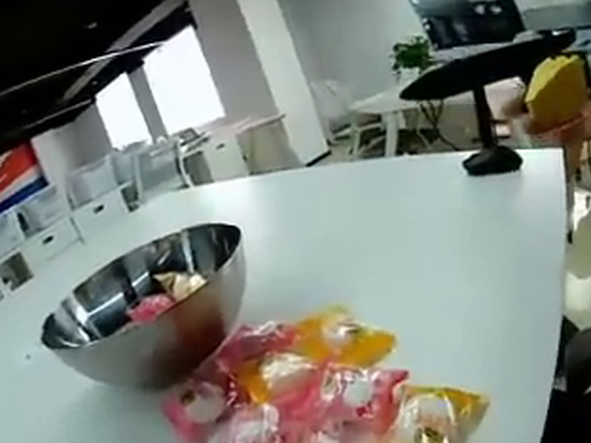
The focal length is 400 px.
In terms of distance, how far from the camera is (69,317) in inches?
12.96

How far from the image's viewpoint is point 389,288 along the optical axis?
351 millimetres

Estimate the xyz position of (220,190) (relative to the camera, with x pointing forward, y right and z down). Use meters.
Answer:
(1.037, -0.195, -0.085)

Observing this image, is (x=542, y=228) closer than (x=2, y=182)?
Yes

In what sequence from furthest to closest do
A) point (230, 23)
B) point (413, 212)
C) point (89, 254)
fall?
point (230, 23), point (89, 254), point (413, 212)

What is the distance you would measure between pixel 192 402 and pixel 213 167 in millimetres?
2880

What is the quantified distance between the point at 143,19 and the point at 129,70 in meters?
1.336

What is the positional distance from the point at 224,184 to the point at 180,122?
5.094 metres

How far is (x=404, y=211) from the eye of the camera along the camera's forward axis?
1.684 ft

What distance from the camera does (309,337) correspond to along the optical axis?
0.295 metres

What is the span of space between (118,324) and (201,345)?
0.114 meters

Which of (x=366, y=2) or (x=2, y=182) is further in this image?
(x=2, y=182)

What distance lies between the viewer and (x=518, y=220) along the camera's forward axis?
39.8cm

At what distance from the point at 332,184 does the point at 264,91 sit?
375.7cm

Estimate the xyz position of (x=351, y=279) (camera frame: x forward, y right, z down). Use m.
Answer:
(0.389, 0.055, 0.056)

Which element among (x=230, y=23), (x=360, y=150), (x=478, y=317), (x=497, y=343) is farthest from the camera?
(x=230, y=23)

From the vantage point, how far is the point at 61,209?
2.202 meters

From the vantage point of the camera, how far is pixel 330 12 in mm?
4502

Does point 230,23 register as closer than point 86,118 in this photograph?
Yes

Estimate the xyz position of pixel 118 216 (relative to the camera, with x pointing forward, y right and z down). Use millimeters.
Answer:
(2466, -1165, -64)

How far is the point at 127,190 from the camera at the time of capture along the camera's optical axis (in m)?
2.581

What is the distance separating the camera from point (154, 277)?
380mm

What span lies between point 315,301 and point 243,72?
14.092 ft
